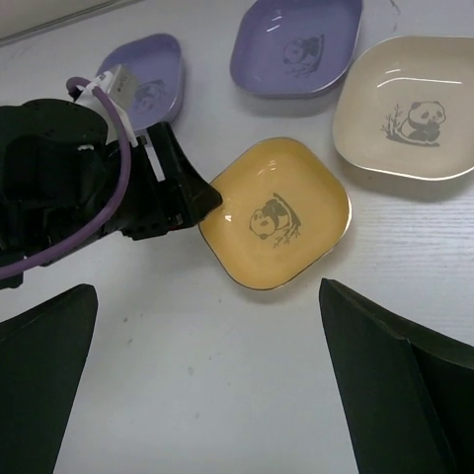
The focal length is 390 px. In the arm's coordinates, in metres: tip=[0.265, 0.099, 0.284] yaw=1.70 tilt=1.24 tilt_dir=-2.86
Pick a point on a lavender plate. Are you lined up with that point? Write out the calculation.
Lavender plate: pixel (294, 44)
Spot straight below the gripper: (330, 338)
Gap right in the image ≈ -0.003 m
Gap up in the image ≈ 0.339 m
Image right, in the arm's axes = (cos(yaw), sin(yaw)) = (cos(1.70), sin(1.70)) = (-0.129, 0.992)
Image up, in the arm's axes = (-sin(yaw), cos(yaw)) = (-0.992, -0.129)
Move = gap right × image right + gap up × image up = -0.003 × (-0.129, 0.992) + 0.339 × (-0.992, -0.129) = (-0.336, -0.047) m
Goal = tip + move = (0.265, 0.099) + (-0.336, -0.047) = (-0.071, 0.052) m
Distance to move = √((-0.336)² + (-0.047)²) = 0.339 m
Lined up (within 0.02 m)? 0.339 ≥ 0.02, so no
